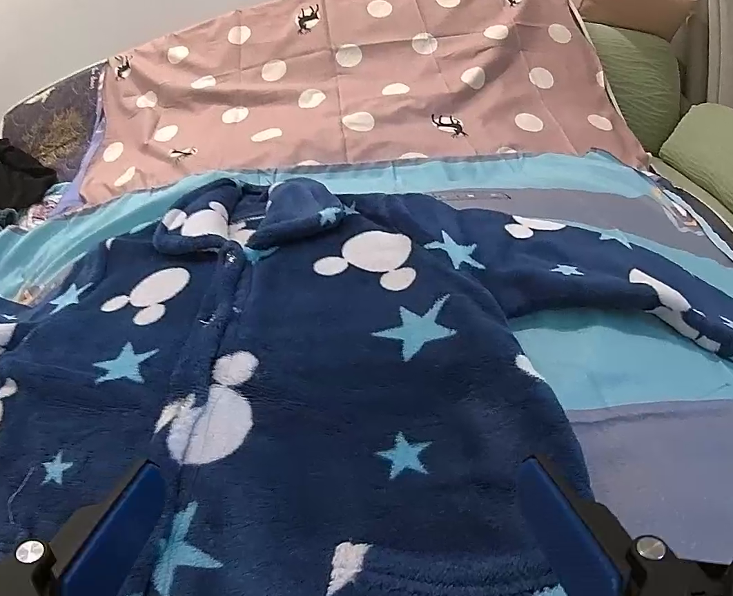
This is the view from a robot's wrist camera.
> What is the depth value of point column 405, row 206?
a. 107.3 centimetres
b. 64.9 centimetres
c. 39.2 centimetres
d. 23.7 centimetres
c
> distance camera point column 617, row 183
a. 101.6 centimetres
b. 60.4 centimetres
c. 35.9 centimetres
b
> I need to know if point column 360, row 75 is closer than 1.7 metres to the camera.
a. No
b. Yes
b
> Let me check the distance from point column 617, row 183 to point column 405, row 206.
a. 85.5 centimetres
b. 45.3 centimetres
b
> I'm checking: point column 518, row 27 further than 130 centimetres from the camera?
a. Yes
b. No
b
